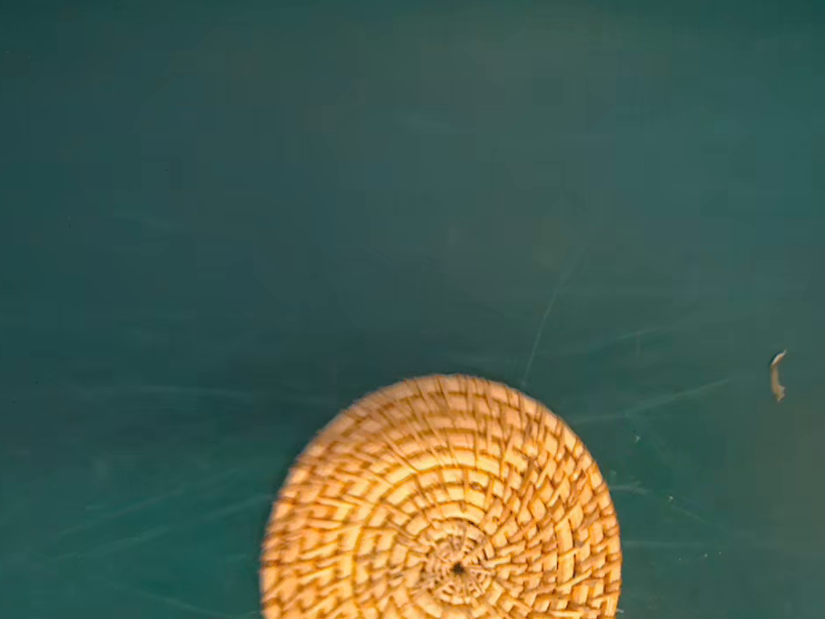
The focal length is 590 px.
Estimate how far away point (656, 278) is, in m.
0.193
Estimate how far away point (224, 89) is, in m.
0.174
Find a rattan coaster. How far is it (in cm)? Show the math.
Position in the image: (443, 540)
Edges: (262, 570), (620, 570)
Span in the image = 620 - 262 = 358 px
Physical span ≈ 10.4 cm
Distance from the camera = focal length * physical span / span in the image = 590 * 10.4 / 358 = 17.1 cm
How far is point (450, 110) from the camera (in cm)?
18.5
